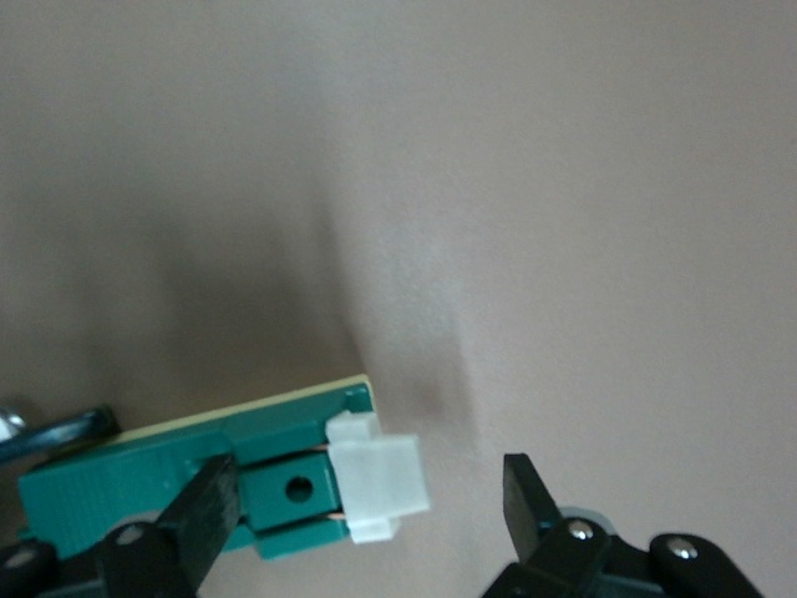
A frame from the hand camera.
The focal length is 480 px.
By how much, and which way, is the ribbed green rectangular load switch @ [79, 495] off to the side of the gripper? 0.098 metres to the left
